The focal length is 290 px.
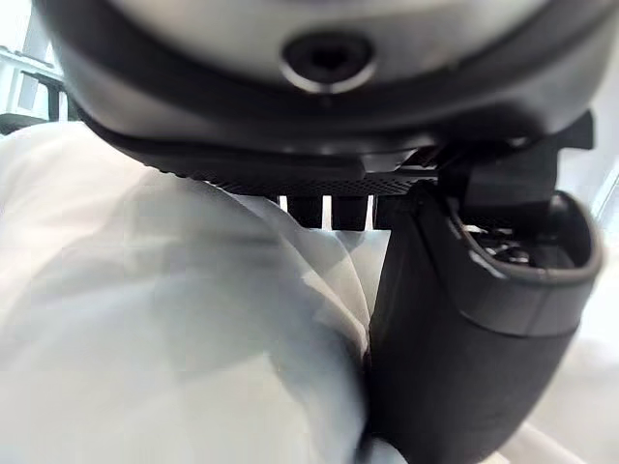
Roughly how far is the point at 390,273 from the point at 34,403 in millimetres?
74

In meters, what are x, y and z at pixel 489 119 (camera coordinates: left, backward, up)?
(-0.026, -0.045, 0.020)

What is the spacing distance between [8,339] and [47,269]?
0.78 inches

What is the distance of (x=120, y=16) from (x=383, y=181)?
0.199ft

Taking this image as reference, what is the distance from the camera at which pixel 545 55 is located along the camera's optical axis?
1.46 inches

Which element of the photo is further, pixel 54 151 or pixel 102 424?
pixel 54 151

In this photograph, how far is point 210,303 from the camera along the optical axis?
0.070m

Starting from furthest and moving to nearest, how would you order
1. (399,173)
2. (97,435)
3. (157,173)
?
(157,173), (399,173), (97,435)

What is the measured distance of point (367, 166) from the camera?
0.203ft

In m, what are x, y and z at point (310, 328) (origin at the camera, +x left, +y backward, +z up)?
(0.003, -0.077, -0.022)

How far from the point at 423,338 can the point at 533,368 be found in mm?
19

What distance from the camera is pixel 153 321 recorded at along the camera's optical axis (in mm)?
64

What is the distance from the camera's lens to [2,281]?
0.074 meters

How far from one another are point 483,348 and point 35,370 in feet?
0.279

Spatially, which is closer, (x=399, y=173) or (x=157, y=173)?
(x=399, y=173)

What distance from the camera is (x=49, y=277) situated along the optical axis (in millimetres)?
73

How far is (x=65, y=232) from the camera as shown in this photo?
86mm

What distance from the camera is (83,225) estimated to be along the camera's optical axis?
8.7 centimetres

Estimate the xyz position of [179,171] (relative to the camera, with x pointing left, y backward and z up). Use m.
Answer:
(0.036, -0.072, 0.019)

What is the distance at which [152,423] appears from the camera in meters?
0.052

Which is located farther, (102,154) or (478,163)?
(102,154)

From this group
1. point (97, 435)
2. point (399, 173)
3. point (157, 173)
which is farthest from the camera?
point (157, 173)
